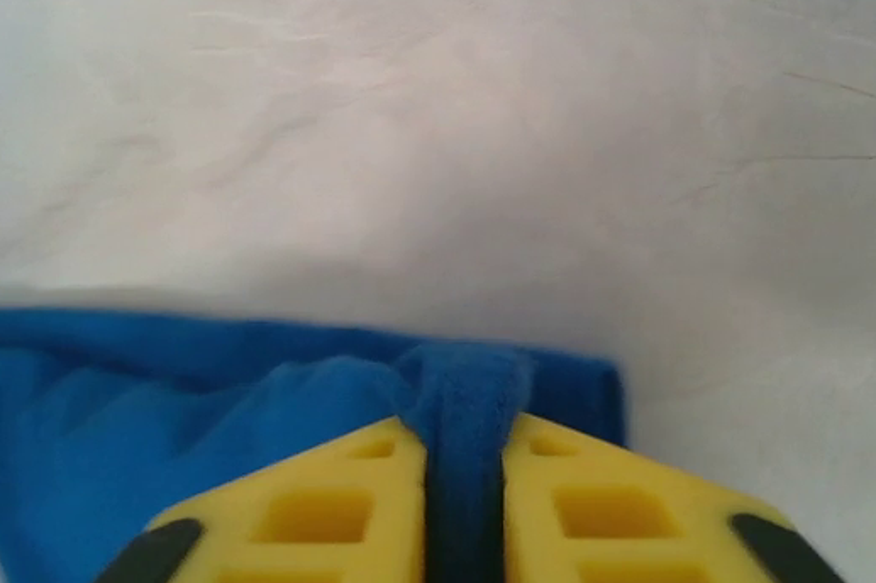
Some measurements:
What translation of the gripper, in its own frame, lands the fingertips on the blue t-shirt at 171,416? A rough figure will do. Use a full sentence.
Move the gripper 7 cm left, 5 cm down and 6 cm forward.
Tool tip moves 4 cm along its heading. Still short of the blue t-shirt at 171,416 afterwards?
yes
